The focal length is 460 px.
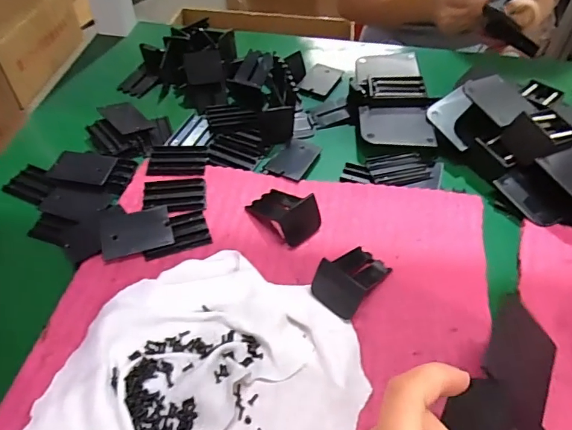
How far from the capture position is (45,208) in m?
0.400

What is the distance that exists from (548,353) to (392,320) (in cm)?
10.0

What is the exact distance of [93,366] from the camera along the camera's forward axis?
0.303 meters

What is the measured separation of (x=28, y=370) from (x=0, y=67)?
1438mm

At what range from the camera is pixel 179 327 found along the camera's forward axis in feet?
1.066

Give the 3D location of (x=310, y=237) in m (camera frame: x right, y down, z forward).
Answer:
(0.020, 0.018, 0.381)

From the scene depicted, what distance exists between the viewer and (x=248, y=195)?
1.336 feet

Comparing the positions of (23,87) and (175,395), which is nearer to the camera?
(175,395)

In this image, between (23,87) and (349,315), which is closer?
(349,315)

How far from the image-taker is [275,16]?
51.81 inches

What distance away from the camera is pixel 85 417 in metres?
0.285

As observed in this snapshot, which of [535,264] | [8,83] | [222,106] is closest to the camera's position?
[535,264]

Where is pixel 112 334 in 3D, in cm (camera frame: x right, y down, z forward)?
(-11.8, 8.1, 31.2)

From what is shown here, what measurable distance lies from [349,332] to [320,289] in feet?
0.122

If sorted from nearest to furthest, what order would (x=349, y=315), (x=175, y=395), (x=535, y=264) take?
(x=175, y=395)
(x=349, y=315)
(x=535, y=264)

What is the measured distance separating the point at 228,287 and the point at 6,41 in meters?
1.495

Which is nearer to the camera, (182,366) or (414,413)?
(414,413)

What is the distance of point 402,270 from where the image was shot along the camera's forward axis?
36.1 cm

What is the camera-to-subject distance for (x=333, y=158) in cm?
44.9

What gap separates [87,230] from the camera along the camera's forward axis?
0.375m

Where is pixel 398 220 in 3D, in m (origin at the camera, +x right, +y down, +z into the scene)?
(0.096, 0.005, 0.393)

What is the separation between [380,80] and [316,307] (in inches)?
10.70

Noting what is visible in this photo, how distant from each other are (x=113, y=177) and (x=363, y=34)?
0.682 metres
